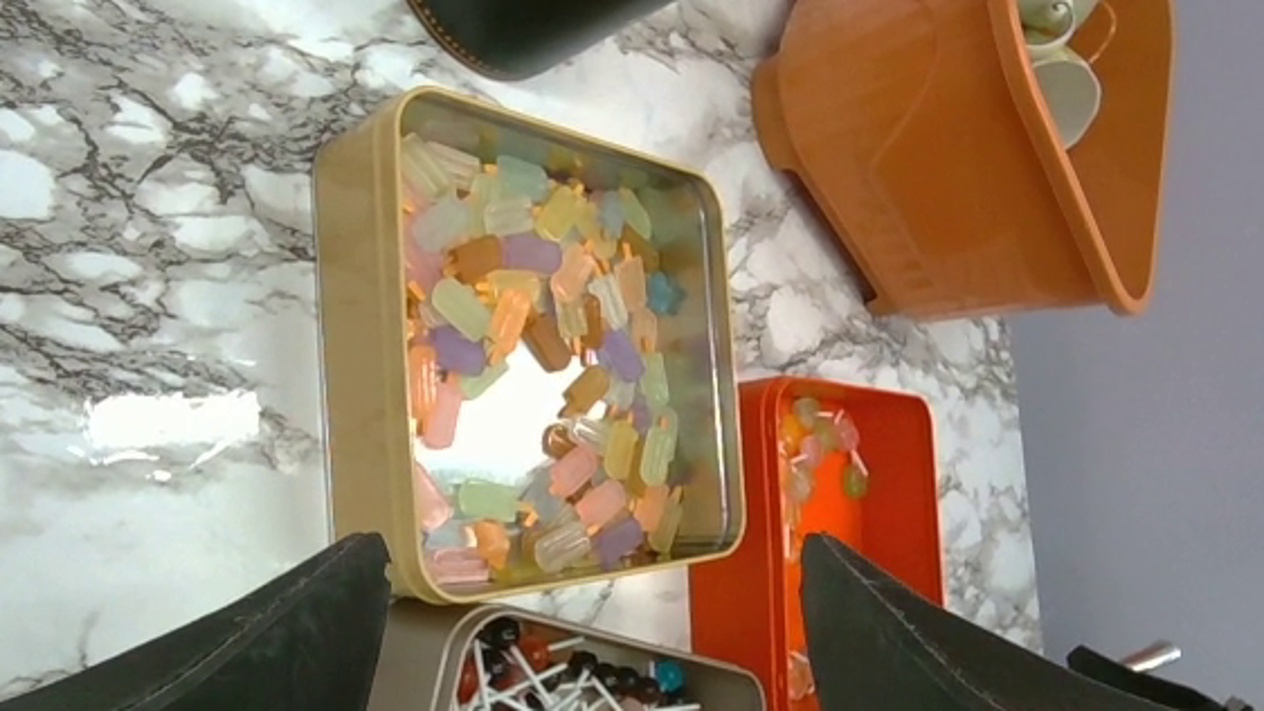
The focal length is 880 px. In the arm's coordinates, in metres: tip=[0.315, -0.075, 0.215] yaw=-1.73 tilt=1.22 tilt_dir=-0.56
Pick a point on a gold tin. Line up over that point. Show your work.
Gold tin: at (356, 174)
Where the gripper would land: (171, 573)
Offset right in the picture ≈ 0.037 m
Offset up in the picture ≈ 0.140 m
Picture right, in the arm's axes = (cos(yaw), sin(yaw)) = (cos(-1.73), sin(-1.73)) = (-0.159, -0.987)
Picture up, in the arm's axes = (-sin(yaw), cos(yaw)) = (0.987, -0.159)
Move = offset right × picture right + offset up × picture up = 0.037 × (-0.159, -0.987) + 0.140 × (0.987, -0.159) = (0.132, -0.059) m
Goal = tip + move = (0.315, -0.075) + (0.132, -0.059) = (0.447, -0.134) m
Length of the move = √(0.132² + (-0.059)²) = 0.145 m
Lined up before moving (within 0.02 m)? 0.145 ≥ 0.02, so no
